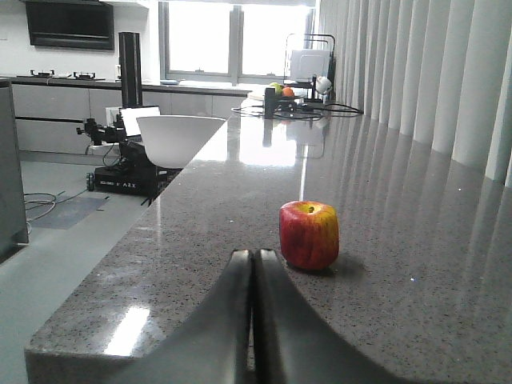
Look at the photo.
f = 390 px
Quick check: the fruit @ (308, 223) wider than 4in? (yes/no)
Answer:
no
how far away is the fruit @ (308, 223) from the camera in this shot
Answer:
15.9in
